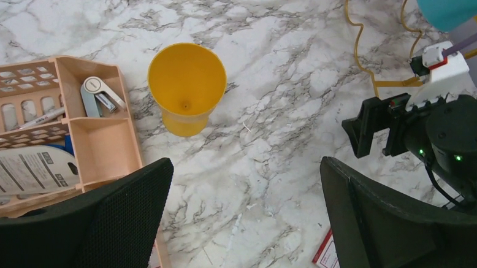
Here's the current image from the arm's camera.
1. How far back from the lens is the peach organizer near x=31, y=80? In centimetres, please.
Approx. 36 centimetres.
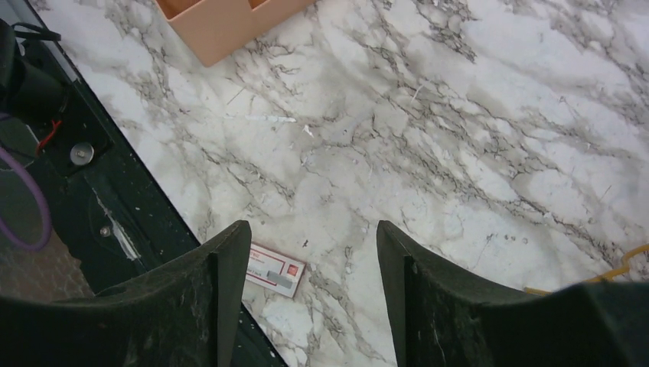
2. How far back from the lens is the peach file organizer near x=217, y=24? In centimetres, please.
Approx. 36 centimetres.
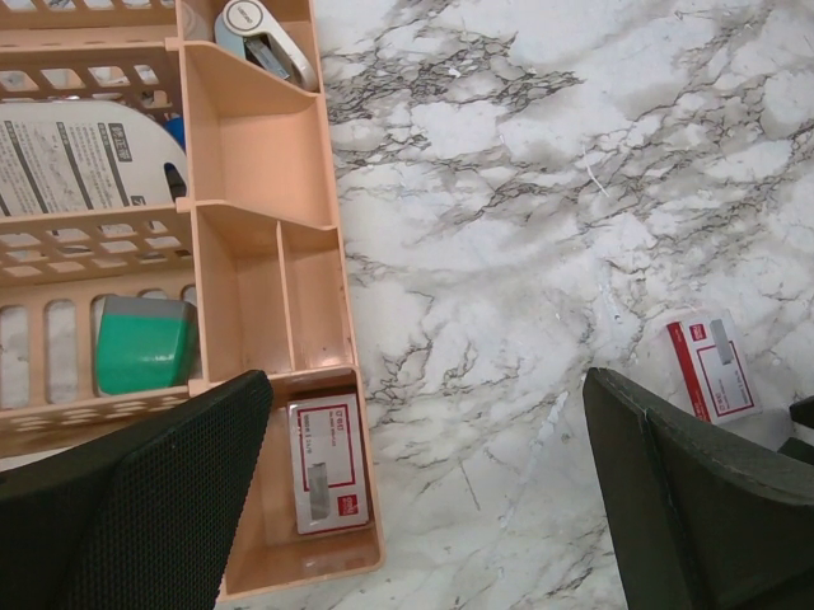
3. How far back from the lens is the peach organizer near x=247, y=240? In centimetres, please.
Approx. 29 centimetres.
